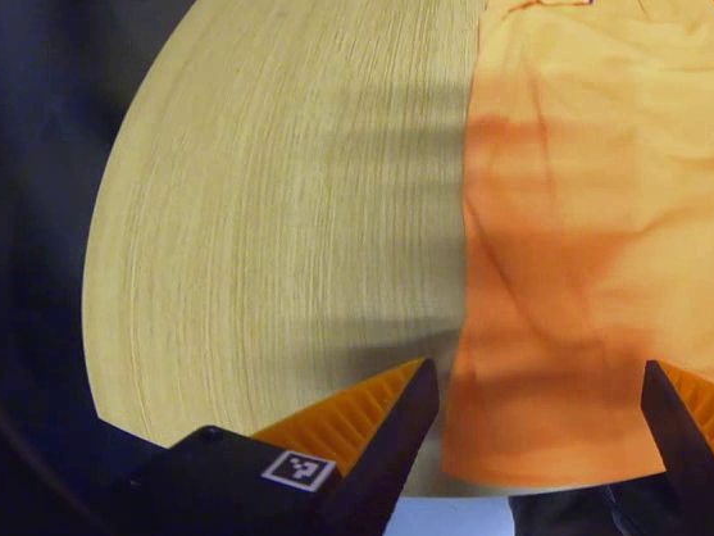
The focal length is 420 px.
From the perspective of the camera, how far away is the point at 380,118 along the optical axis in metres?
0.254

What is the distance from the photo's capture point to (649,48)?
20.5 centimetres

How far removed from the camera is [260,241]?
0.258 meters

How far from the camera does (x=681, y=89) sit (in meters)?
0.188

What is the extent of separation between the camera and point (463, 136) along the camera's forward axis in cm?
23.4

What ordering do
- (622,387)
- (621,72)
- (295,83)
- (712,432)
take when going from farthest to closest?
(295,83), (621,72), (622,387), (712,432)

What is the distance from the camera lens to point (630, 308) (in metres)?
0.176

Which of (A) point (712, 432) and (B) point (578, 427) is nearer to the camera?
(A) point (712, 432)

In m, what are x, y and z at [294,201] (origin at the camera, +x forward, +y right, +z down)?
(0.258, -0.041, -0.044)

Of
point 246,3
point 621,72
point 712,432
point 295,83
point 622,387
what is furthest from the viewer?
point 246,3

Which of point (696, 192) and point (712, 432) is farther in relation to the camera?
point (696, 192)

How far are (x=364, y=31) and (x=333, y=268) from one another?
0.701 ft

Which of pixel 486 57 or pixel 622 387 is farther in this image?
pixel 486 57

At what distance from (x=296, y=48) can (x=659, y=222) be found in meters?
0.312

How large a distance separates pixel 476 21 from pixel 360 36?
9.4cm

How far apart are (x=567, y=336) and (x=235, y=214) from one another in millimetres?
219

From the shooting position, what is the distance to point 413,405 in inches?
5.41

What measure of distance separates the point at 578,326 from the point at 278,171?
0.695ft

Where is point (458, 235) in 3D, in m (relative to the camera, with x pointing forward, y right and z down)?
(0.222, 0.056, -0.021)

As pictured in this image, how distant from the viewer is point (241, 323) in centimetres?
25.2

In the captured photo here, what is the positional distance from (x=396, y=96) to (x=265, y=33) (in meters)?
0.171

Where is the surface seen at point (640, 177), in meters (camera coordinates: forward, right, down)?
(0.188, 0.160, -0.058)

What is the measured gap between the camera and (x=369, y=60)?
0.272 metres
